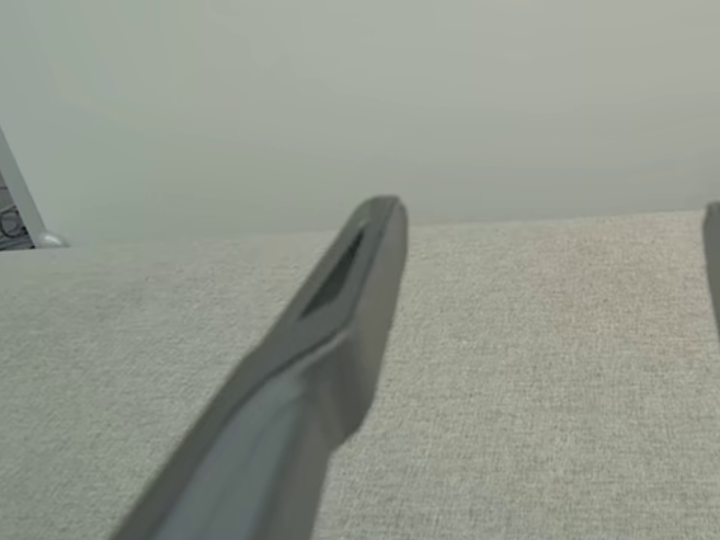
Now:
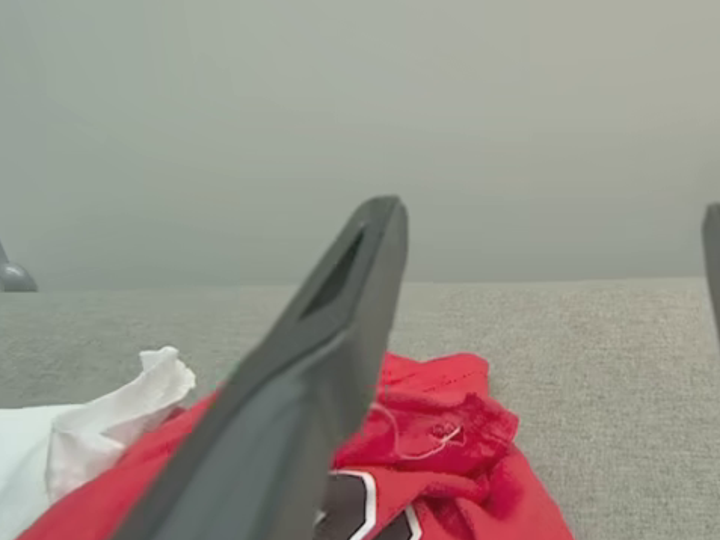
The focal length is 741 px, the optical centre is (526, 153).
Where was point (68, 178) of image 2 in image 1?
[102, 151]
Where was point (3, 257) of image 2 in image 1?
[42, 227]
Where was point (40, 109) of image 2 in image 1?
[73, 86]
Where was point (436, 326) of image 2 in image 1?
[457, 257]
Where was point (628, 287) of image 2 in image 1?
[629, 221]
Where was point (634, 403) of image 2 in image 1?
[634, 309]
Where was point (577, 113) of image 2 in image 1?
[578, 72]
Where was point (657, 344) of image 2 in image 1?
[654, 264]
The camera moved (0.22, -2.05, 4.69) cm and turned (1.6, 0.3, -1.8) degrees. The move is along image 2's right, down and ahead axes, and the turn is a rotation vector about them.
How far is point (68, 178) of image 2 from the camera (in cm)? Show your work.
Same point in image 1: (102, 151)
Lens distortion: small
Without the rotation = (102, 151) rotated by (-1.6, -0.3, 1.8) degrees = (97, 158)
Parallax in x = 97 − 68 = 29 px
Pixels from centre = 97 − 526 = -429 px
Depth = (focal length × move right − pixels from centre × move ahead) ÷ parallax = (741 × 0.22 − (-429) × 4.69) ÷ 29 = (163.02 − (-2012.01)) ÷ 29 = 2175.03 ÷ 29 = 75.0 cm
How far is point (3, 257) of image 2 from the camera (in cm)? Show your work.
Same point in image 1: (42, 227)
Lens distortion: too large to triangulate
Depth ≈ 81.2 cm
